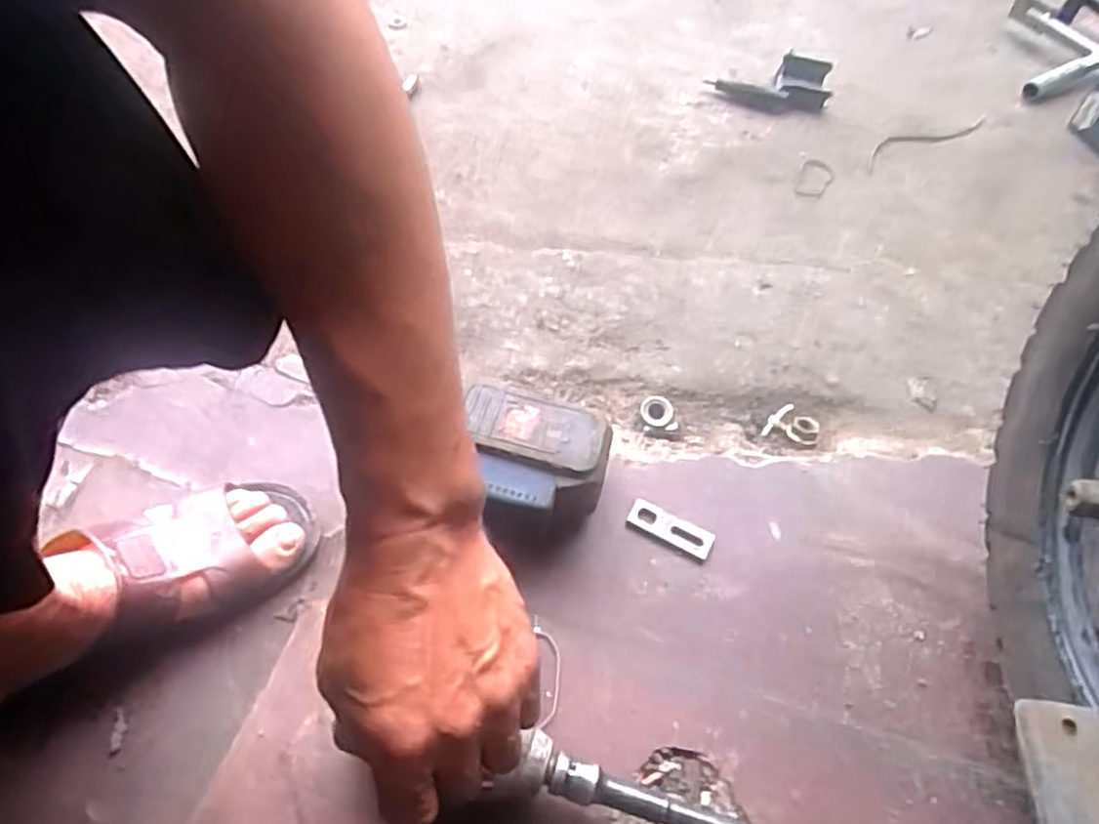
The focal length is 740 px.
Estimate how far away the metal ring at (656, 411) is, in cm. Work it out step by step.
Edges: (639, 411), (674, 411)
Actual size ≈ 2.9 cm
Size in the image = 674 − 639 = 35 px
Depth = focal length × actual size / size in the image = 740 × 2.9 / 35 = 61.3 cm
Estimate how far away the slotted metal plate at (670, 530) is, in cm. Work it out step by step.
Edges: (630, 509), (711, 551)
Actual size ≈ 6.6 cm
Size in the image = √((711 − 630)² + (551 − 509)²) = 91 px
Depth = focal length × actual size / size in the image = 740 × 6.6 / 91 = 53.7 cm
